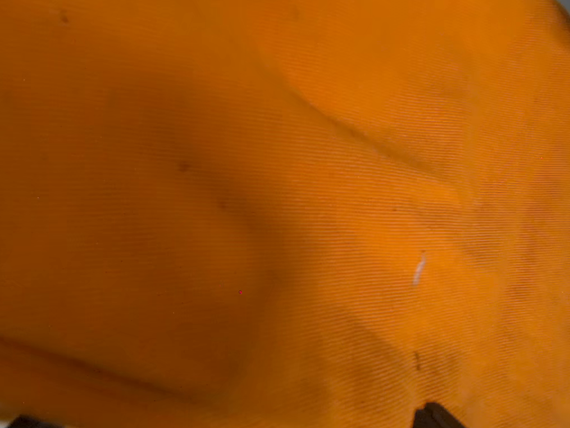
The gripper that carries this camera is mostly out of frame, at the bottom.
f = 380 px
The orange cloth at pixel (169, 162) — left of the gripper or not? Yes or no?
yes

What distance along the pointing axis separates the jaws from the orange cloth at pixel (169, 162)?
about 45 mm

